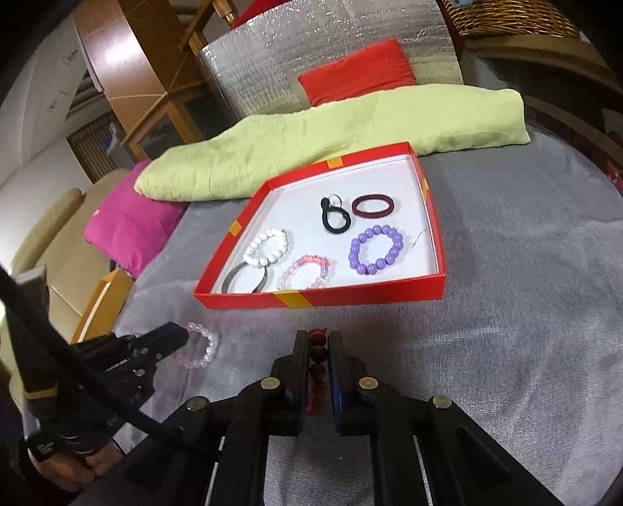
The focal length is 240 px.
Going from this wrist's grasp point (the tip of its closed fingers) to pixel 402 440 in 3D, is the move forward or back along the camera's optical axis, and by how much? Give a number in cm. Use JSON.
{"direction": "back", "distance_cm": 8.1}

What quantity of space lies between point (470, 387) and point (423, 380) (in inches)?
1.34

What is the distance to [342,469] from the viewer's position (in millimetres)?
116

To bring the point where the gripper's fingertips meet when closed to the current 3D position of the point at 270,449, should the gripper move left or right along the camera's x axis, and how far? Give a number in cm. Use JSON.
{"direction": "left", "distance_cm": 3.4}

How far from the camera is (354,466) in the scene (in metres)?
0.115

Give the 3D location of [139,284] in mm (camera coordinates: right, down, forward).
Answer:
(-413, 24, 449)

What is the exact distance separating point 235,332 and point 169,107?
3.257ft

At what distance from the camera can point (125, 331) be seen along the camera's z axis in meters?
0.350

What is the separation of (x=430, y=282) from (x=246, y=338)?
17.3 cm

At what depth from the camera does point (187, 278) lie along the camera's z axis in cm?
35.7

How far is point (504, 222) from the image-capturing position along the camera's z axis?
18.8 centimetres

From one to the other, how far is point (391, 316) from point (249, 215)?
0.286 meters

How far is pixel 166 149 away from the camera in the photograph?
0.840m

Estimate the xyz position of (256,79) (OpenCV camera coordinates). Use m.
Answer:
(-0.246, -0.814, 0.728)

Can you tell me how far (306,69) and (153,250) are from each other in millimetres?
843

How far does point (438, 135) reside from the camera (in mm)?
293

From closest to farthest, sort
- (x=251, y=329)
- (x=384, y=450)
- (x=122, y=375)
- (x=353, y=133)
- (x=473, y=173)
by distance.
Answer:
(x=384, y=450) < (x=122, y=375) < (x=251, y=329) < (x=473, y=173) < (x=353, y=133)

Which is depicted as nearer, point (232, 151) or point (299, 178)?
point (299, 178)

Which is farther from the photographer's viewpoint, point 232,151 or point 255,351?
point 232,151

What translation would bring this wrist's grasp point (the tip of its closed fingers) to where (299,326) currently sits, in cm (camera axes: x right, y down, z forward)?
(-1.5, 0.9, 7.8)

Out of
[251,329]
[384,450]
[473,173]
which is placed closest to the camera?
[384,450]

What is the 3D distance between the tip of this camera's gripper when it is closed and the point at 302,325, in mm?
79

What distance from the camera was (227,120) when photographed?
2.933 feet

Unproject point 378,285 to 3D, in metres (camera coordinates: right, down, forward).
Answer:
(0.045, 0.008, 0.169)

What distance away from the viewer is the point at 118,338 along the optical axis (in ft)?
0.497

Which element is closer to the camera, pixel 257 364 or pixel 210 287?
pixel 257 364

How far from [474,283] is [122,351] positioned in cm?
30.1
